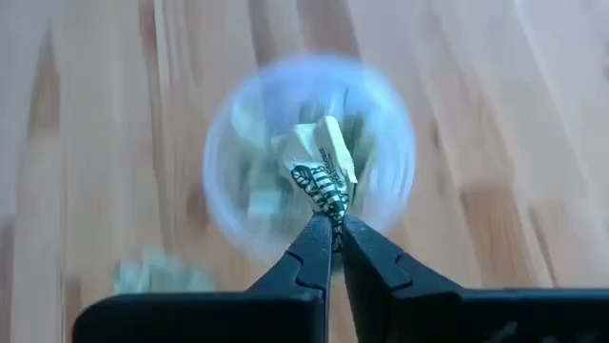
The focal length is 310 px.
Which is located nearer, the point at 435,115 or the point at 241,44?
the point at 435,115

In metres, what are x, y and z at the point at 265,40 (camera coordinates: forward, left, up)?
(0.269, 0.038, 0.115)

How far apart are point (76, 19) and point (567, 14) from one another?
43.9 cm

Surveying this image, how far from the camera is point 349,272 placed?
0.290 feet

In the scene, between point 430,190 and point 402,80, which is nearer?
point 430,190

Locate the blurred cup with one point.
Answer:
[228, 171]

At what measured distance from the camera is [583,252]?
0.212 metres

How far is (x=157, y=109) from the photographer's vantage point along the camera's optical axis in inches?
10.37

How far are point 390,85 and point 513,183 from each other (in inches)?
4.65

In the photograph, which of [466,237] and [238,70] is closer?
[466,237]

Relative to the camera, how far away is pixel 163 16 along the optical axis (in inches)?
11.22

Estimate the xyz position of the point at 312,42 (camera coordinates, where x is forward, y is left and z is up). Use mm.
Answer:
(265, -3, 112)

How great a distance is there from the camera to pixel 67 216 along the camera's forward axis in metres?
0.249

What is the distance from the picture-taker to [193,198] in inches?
9.56

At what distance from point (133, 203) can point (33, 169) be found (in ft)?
0.329

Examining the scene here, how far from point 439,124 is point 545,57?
0.104 m

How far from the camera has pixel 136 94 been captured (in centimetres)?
26.9

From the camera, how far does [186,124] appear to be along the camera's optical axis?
0.257m
